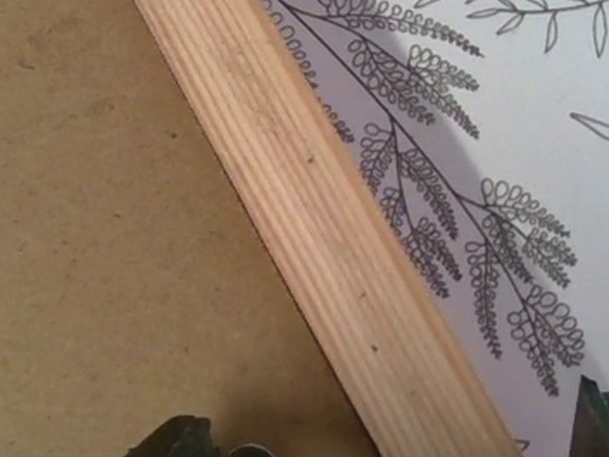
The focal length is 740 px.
Give the depth of the surface at (335, 6) relative to the camera. Reply in plain English.
The estimated depth of the surface at (335, 6) from the camera is 12.2 cm.
Camera distance of the surface at (287, 304)? Reply in plain English.
Measured from the camera, the surface at (287, 304) is 10.9 cm away.
Give me the depth of the surface at (176, 137). Reply in plain English.
The surface at (176, 137) has a depth from the camera of 11.3 cm.
Tell me how far into the scene the surface at (535, 95) sits, measured from the camera. Reply in plain English.
The surface at (535, 95) appears at a camera distance of 11.7 cm.
I need the actual distance from the surface at (335, 6) to the surface at (287, 304), not the on-screen one. Reply in plain English.
The estimated distance from the surface at (287, 304) to the surface at (335, 6) is 5.0 cm.
What's the depth of the surface at (435, 209) in this frame? Reply in plain English.
The surface at (435, 209) lies at roughly 11.6 cm from the camera.
How far apart, point to point, are the surface at (435, 209) and the surface at (387, 30)? Reply in plain English.
The distance from the surface at (435, 209) to the surface at (387, 30) is 3.1 cm.
In the actual world, the surface at (266, 447) is how far from the surface at (176, 137)? Reply in plain English.
The distance separating the surface at (266, 447) and the surface at (176, 137) is roughly 4.7 cm.
